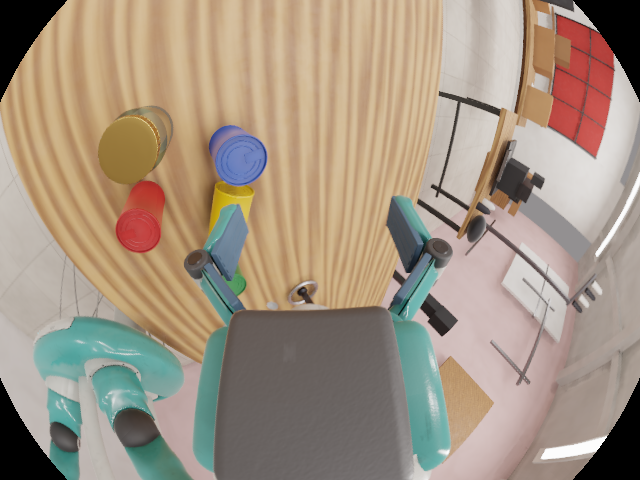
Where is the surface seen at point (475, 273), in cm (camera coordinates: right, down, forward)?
(255.5, 55.0, 276.3)

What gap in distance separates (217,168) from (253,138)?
5.7 cm

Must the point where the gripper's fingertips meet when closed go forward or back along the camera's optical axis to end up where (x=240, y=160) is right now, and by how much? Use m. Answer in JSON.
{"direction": "forward", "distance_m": 0.100}

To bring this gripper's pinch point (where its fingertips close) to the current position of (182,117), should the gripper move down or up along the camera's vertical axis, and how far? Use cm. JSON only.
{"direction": "up", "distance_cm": 16.2}

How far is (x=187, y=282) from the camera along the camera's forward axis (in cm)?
40.1

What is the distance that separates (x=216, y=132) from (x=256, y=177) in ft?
0.361

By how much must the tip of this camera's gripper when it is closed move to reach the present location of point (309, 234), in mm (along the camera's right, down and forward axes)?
(-24, 4, 394)

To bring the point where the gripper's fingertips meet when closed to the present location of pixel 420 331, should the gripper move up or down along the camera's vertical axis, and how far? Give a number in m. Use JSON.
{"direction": "down", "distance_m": 0.044}

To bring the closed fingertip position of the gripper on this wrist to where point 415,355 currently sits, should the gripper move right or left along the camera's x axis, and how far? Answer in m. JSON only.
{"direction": "right", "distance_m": 0.028}

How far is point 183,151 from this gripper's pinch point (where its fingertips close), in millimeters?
270

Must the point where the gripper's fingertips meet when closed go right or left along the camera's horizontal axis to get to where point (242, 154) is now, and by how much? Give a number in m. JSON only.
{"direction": "left", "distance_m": 0.093}

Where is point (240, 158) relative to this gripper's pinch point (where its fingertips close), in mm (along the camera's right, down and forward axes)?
(-95, -83, 98)

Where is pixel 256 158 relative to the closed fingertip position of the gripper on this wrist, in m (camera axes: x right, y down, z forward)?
(-0.077, -0.085, 0.108)

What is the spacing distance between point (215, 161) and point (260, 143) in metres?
0.060

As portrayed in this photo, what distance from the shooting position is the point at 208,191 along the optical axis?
0.322 m

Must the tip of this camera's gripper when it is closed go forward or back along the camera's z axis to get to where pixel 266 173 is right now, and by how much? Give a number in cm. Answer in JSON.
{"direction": "forward", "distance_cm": 23.1}

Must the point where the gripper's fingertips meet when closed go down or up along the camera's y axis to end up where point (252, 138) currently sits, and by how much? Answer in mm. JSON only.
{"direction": "up", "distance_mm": 106}

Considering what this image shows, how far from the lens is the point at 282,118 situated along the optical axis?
316 mm

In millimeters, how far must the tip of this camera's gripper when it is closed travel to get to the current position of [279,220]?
327

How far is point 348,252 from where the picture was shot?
0.682 meters
